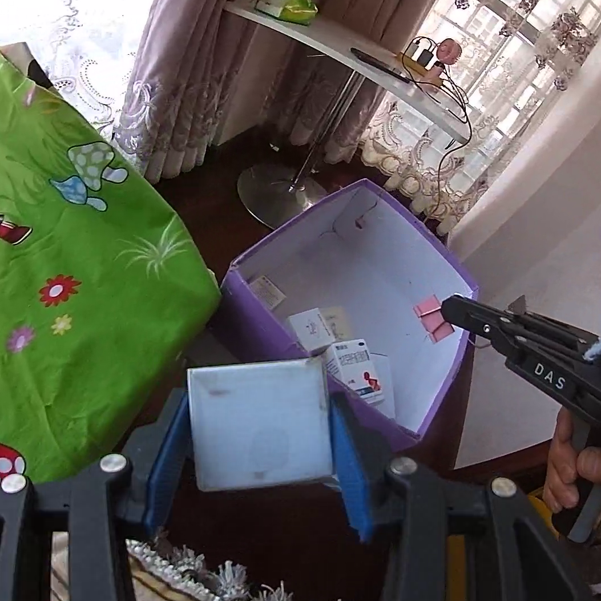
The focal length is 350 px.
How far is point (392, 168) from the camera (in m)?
1.486
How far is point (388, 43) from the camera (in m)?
1.015
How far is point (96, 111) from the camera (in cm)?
86.0
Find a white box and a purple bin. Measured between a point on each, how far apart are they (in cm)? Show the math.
White box: pixel (259, 418), depth ≈ 10.5 cm
Purple bin: pixel (357, 253), depth ≈ 55.8 cm
Difference in the image plane ≈ 20.1 cm
Depth difference = 55.8 − 10.5 = 45.3 cm
Total distance = √(difference in the image plane² + depth difference²) = √(20.1² + 45.3²) = 49.6 cm
